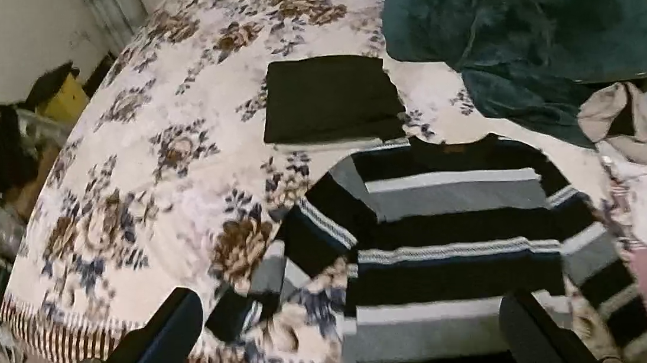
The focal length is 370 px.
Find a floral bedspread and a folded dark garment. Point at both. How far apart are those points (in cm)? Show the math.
Floral bedspread: at (158, 161), depth ≈ 84.3 cm
Folded dark garment: at (329, 99), depth ≈ 79.8 cm
Offset across the image ≈ 46.3 cm
Depth offset = 84.3 − 79.8 = 4.5 cm
Straight-line distance = √(offset across the image² + depth offset²) = √(46.3² + 4.5²) = 46.5 cm
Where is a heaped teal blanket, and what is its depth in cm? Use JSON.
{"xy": [518, 19], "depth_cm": 83.7}
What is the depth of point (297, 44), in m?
1.030
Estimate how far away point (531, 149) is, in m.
0.761
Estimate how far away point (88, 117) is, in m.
1.001
